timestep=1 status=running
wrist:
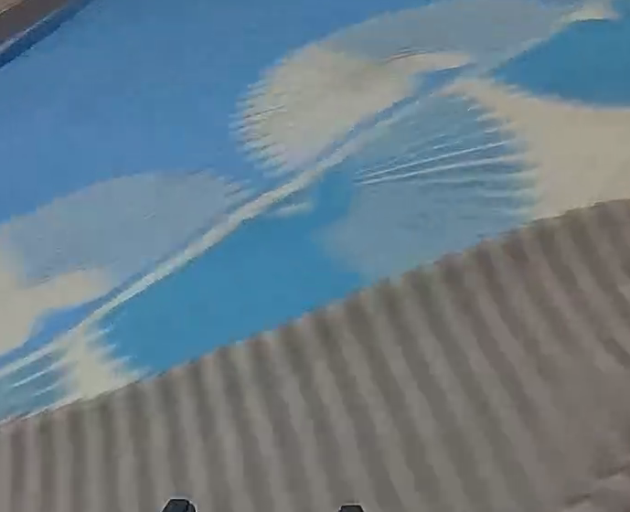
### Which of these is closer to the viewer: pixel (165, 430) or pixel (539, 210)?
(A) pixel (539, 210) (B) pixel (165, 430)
(B) pixel (165, 430)

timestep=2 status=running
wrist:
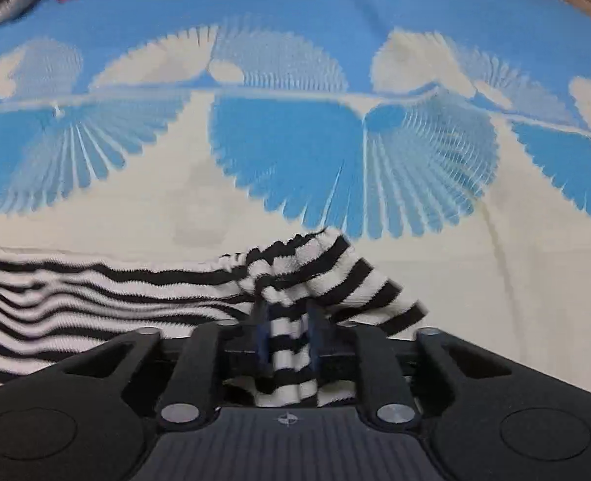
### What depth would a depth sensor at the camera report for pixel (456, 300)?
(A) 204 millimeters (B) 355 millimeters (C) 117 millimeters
(A) 204 millimeters

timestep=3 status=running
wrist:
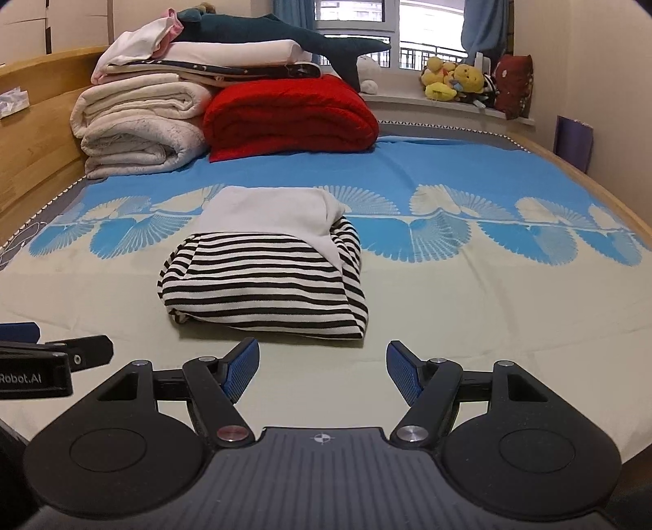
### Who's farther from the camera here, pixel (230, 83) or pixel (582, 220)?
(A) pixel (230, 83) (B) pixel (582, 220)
(A) pixel (230, 83)

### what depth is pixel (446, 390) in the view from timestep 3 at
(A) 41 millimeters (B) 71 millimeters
(B) 71 millimeters

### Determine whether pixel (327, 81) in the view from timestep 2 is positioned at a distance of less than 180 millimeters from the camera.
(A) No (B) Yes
(A) No

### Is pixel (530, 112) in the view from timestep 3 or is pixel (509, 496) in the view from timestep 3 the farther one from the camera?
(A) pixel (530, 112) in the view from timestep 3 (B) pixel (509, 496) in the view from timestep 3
(A) pixel (530, 112) in the view from timestep 3

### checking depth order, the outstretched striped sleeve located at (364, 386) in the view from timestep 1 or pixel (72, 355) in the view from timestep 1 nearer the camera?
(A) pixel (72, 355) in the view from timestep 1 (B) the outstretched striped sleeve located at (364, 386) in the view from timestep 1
(B) the outstretched striped sleeve located at (364, 386) in the view from timestep 1

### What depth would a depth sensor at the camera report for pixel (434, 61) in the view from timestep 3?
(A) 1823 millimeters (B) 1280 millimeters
(B) 1280 millimeters

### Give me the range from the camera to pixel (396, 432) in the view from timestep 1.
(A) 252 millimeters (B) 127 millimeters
(A) 252 millimeters

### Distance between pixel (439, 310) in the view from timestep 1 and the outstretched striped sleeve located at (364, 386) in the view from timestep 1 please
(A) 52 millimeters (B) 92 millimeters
(A) 52 millimeters

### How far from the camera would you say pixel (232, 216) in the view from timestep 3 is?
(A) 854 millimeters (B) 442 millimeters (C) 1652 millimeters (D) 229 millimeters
(B) 442 millimeters

